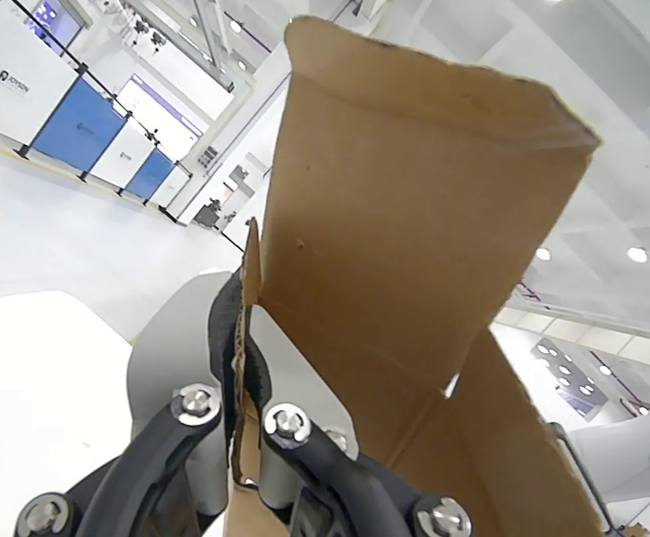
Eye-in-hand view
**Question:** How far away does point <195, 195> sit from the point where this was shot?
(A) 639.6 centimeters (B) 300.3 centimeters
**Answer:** A

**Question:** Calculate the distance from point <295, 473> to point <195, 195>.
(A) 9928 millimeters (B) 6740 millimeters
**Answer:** B

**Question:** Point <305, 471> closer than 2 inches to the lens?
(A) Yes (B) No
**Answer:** B

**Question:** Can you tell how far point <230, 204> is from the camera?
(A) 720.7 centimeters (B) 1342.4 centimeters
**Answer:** A

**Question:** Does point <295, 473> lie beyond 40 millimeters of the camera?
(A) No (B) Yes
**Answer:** B

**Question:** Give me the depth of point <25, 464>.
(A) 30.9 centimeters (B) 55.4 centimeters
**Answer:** A

